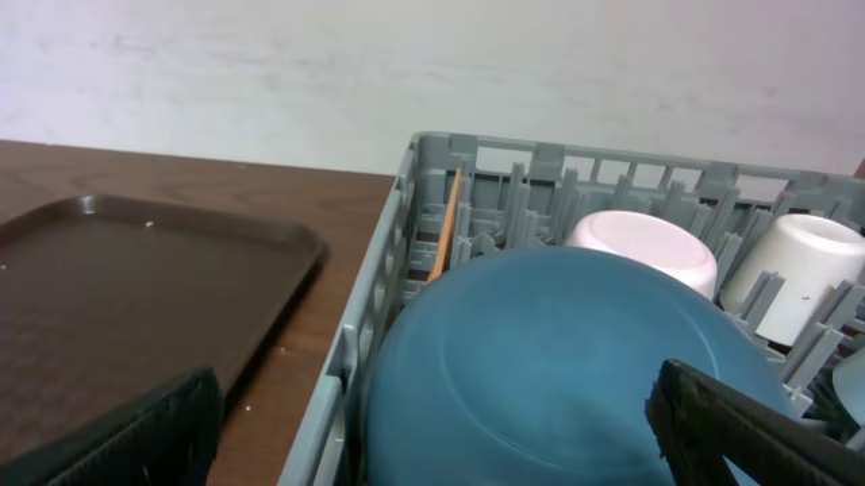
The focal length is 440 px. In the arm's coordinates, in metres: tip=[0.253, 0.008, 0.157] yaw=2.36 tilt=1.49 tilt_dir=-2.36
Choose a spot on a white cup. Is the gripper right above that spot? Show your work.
White cup: pixel (808, 249)
Where the gripper would land: below the picture
Error right in the picture ~ 0.274 m
Error up in the picture ~ 0.203 m
Picture right, in the arm's axes = (cos(yaw), sin(yaw)) = (cos(2.36), sin(2.36)) = (-0.710, 0.704)
Picture up, in the arm's axes = (-sin(yaw), cos(yaw)) = (-0.704, -0.710)
Move = error right * picture right + error up * picture up = 0.274 * (-0.710, 0.704) + 0.203 * (-0.704, -0.710) = (-0.337, 0.049) m
Target = tip + move = (0.253, 0.008) + (-0.337, 0.049) = (-0.084, 0.057) m
Distance to move = sqrt((-0.337)**2 + 0.049**2) = 0.341 m
Lined up (within 0.02 m)? 0.341 >= 0.02, so no
